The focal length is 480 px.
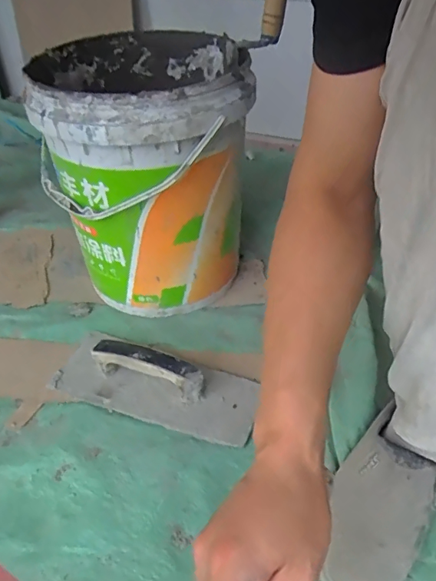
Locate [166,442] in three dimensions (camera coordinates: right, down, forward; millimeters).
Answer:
(-66, 194, 618)

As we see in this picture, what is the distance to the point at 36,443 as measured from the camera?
0.62 metres

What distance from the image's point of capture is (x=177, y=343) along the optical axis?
0.75m

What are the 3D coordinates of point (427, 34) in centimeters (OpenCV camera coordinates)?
(11.2, -13.7, 25.8)

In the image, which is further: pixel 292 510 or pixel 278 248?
pixel 278 248

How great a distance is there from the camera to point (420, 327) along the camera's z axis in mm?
403

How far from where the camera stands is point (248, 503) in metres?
0.33

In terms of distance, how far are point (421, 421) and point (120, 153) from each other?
1.521 ft

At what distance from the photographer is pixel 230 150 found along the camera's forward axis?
0.69 metres

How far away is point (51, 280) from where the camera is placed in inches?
35.77

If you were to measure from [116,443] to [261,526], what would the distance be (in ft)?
1.13

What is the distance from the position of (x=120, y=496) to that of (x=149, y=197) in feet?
1.23

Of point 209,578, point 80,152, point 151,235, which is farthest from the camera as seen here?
point 151,235

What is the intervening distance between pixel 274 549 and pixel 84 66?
0.81 m

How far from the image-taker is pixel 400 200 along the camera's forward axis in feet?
1.05

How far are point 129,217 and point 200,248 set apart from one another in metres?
0.13

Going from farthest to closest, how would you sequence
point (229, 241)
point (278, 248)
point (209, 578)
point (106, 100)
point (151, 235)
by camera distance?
point (229, 241) → point (151, 235) → point (106, 100) → point (278, 248) → point (209, 578)

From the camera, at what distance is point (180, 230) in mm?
709

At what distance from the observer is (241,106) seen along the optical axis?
2.134 feet

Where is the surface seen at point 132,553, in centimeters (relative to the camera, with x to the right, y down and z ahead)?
(-9.2, 28.2, 51.7)

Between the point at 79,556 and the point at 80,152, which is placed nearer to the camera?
the point at 79,556

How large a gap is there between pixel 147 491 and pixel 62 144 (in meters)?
0.46

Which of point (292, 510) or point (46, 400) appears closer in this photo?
point (292, 510)
